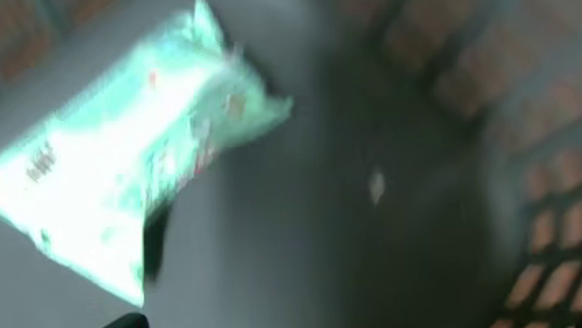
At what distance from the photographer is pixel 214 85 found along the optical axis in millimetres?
247

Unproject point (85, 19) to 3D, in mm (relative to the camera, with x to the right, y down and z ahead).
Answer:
(-90, -64, 247)

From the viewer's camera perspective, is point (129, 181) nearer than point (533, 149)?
Yes

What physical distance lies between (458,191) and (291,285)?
0.326 feet

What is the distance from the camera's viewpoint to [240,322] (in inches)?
9.57

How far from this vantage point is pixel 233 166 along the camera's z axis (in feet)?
0.860

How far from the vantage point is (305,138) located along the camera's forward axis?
27.1cm

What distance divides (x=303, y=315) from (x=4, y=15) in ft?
0.560

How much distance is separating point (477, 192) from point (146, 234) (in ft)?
0.539

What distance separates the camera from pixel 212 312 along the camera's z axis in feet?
0.796

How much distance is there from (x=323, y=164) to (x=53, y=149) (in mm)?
119

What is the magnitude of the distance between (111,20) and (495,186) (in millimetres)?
207

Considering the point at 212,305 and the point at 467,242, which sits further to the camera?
the point at 467,242

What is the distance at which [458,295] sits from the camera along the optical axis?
259 mm

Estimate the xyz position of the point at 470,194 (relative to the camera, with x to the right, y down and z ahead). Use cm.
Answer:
(9.4, 1.6, 27.4)

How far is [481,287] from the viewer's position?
0.262 meters

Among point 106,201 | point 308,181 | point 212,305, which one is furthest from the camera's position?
point 308,181

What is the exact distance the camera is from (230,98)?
0.830 ft

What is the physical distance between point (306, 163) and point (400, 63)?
7.2 cm

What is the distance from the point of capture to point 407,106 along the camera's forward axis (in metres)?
0.279

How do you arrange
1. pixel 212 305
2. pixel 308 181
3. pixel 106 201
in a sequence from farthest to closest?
pixel 308 181 > pixel 212 305 > pixel 106 201

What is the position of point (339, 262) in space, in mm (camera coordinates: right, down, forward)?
(24, 47, 257)

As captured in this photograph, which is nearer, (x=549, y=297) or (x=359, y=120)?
(x=549, y=297)
